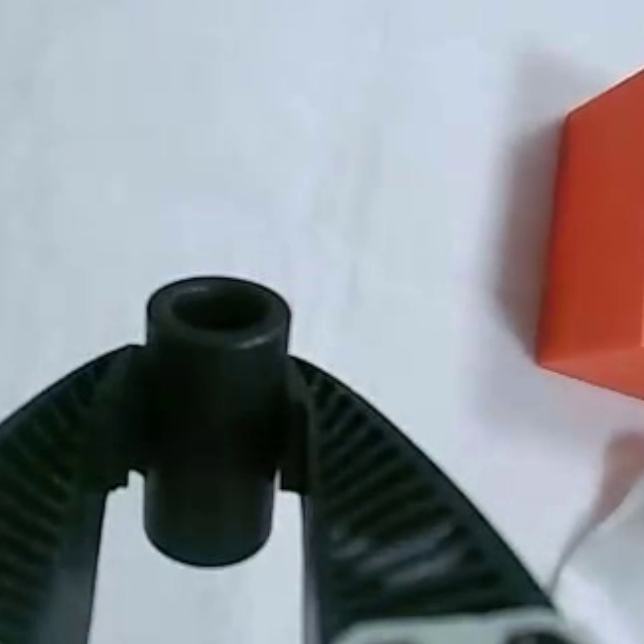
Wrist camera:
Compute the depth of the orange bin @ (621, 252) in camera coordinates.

28.3 centimetres

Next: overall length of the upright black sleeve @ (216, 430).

4.2 centimetres

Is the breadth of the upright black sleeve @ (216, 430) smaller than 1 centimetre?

No

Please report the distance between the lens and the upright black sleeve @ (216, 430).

12.2 centimetres

